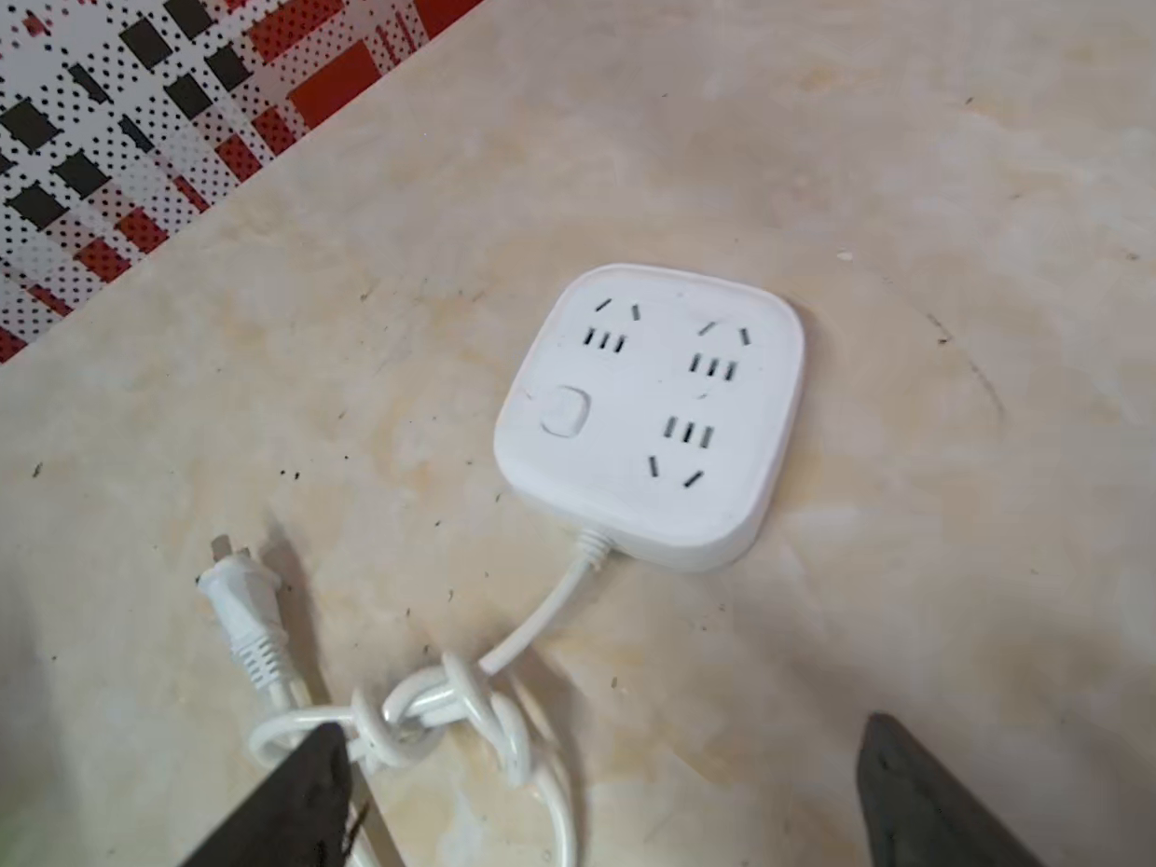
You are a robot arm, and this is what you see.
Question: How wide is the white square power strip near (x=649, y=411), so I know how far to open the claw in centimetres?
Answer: The white square power strip near (x=649, y=411) is roughly 9.8cm across.

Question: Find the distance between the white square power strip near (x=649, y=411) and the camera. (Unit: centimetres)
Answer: Measured from the camera, the white square power strip near (x=649, y=411) is 21.5cm away.

